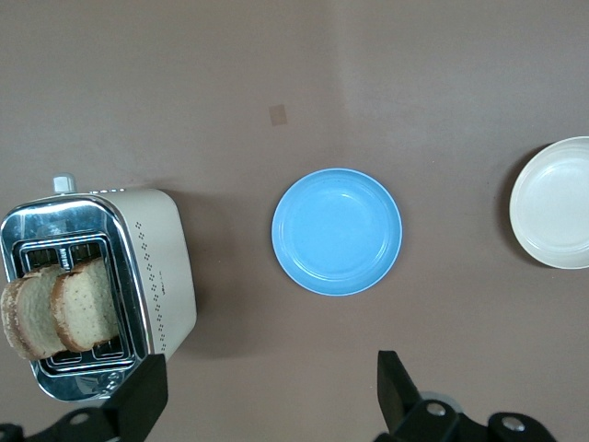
Is the camera more than 1100 millimetres away from the point at (x=258, y=163)?
A) Yes B) No
Answer:
B
In terms of depth, which comes first from the camera: the point at (x=491, y=117) or the point at (x=502, y=416)?
A) the point at (x=491, y=117) B) the point at (x=502, y=416)
Answer:
B
Please determine how far apart the point at (x=491, y=117) and the point at (x=502, y=416) are.
A) 985 millimetres B) 540 millimetres C) 296 millimetres
Answer:
B
the depth at the point at (x=287, y=401)?
A) 364 millimetres B) 615 millimetres
Answer:
B
